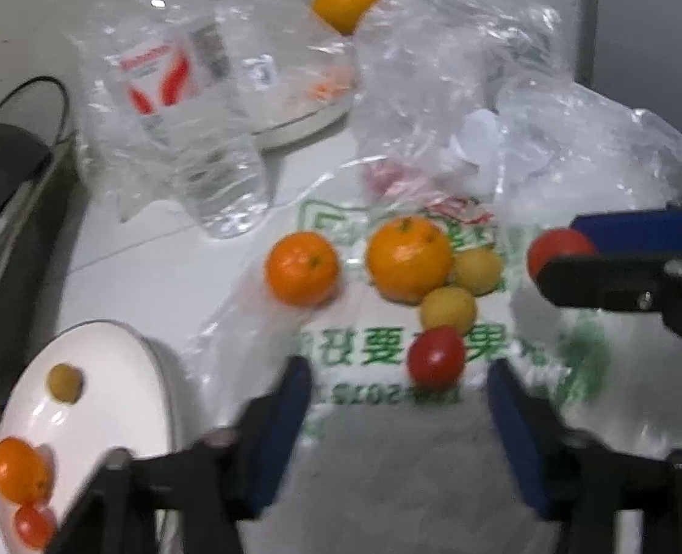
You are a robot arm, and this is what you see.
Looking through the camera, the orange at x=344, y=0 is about 374 mm away.
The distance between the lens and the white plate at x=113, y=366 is 195 mm.
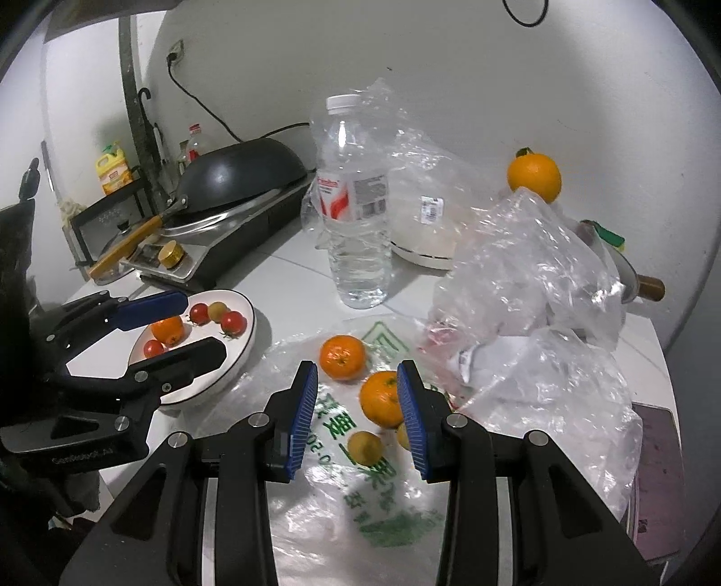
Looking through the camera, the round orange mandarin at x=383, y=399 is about 185 mm away.
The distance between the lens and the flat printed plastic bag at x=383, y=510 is 147 mm.
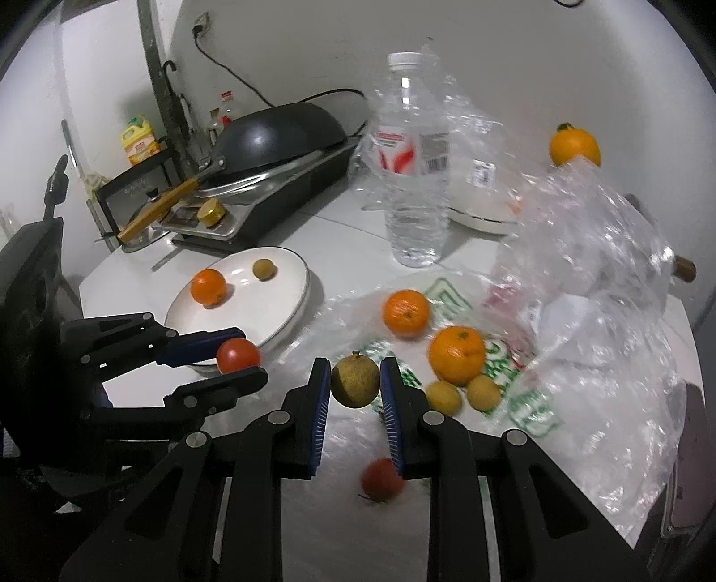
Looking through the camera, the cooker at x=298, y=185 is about 420 mm away.
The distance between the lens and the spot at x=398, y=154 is 224 mm.
